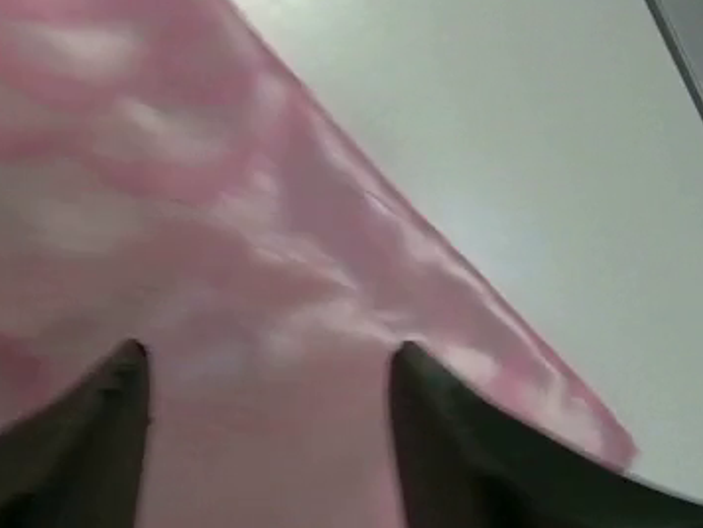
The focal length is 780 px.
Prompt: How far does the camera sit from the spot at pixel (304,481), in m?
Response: ~0.223 m.

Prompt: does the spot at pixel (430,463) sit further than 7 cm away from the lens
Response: Yep.

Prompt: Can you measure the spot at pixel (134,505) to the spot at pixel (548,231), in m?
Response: ~0.167 m.

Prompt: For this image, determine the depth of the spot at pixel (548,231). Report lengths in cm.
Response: ~25.1 cm.

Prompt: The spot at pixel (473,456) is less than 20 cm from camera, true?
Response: Yep.

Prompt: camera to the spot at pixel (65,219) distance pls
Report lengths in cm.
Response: ~18.8 cm.

